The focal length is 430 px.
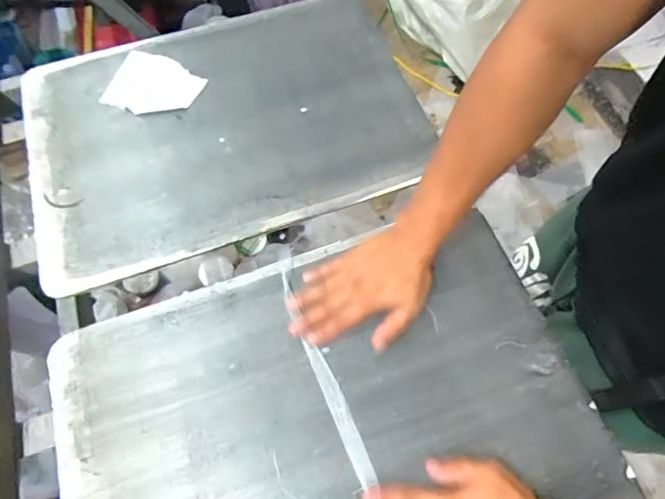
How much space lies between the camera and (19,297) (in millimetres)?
750

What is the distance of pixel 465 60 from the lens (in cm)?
161.8

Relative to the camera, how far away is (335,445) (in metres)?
0.461

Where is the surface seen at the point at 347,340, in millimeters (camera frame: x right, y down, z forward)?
(18, 107, 508)

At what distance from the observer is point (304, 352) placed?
1.646 ft

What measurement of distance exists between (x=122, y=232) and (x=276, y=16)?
0.440m

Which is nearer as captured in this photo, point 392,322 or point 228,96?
point 392,322

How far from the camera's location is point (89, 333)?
51.5 centimetres

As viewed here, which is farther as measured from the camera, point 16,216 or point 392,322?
point 16,216

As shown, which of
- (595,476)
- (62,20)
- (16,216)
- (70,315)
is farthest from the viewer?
(62,20)

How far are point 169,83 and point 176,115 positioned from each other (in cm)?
6.1

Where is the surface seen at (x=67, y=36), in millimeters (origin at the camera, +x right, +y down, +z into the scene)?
(-1080, -870, 1785)

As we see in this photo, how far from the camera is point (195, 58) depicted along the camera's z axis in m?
0.696

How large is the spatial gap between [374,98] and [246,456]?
0.512 meters

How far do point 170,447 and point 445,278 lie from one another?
36.6 centimetres

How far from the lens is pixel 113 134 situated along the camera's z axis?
642 millimetres

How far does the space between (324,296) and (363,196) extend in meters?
0.157

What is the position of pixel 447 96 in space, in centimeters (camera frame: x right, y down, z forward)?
(45.1, -60.0, 168.7)

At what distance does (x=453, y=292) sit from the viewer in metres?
0.529

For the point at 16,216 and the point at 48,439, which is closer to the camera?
the point at 48,439

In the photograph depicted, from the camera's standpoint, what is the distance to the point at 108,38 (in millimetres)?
1474

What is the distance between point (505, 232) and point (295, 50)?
1.068 meters

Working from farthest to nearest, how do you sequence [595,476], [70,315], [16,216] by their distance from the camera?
[16,216]
[70,315]
[595,476]
